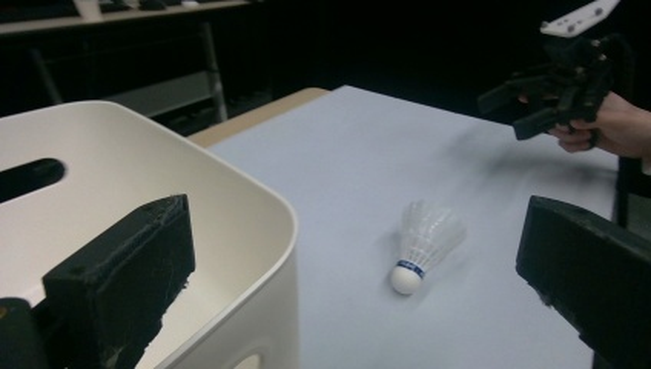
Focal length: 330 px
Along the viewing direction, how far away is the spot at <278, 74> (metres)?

About 1.715 metres from the camera.

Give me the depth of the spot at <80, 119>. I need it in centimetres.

Maybe 27.4 centimetres.

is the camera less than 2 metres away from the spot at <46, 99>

yep

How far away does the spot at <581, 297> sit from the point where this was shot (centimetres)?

I'd estimate 7.0 centimetres.

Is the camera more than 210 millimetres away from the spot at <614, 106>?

yep

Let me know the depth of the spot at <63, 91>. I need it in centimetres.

152.0 centimetres or so.

